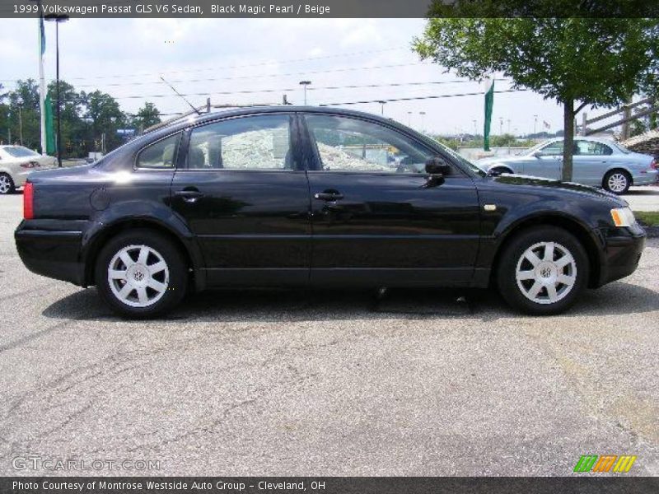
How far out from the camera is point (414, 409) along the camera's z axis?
348cm

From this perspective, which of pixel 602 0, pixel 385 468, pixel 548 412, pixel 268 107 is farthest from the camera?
pixel 602 0

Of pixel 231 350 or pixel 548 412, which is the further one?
pixel 231 350

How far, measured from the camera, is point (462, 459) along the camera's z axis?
297 centimetres

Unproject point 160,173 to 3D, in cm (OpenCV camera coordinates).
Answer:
(-130, -57, 512)

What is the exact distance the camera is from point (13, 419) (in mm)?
3354

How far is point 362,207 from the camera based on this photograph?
505 centimetres

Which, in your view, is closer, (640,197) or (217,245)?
(217,245)

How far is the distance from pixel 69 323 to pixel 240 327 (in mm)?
1310

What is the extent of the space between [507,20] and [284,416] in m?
7.30

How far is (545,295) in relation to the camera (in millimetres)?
5199

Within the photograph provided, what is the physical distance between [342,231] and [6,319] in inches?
106

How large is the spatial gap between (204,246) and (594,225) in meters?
3.01

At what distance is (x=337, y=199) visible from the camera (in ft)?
16.6

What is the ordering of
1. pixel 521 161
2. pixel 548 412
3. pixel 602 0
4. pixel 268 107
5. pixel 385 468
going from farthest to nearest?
pixel 521 161
pixel 602 0
pixel 268 107
pixel 548 412
pixel 385 468

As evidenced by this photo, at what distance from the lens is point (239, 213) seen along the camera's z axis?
5.04 meters

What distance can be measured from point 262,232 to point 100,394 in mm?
1830

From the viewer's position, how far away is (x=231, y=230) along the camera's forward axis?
5.05 meters

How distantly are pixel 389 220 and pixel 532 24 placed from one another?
519 centimetres

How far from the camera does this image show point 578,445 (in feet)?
10.2

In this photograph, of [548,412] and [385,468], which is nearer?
[385,468]

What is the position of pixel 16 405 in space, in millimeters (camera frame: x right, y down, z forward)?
(-1659, 840, 3525)

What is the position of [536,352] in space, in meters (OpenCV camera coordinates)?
(1.35, 0.69, 4.32)
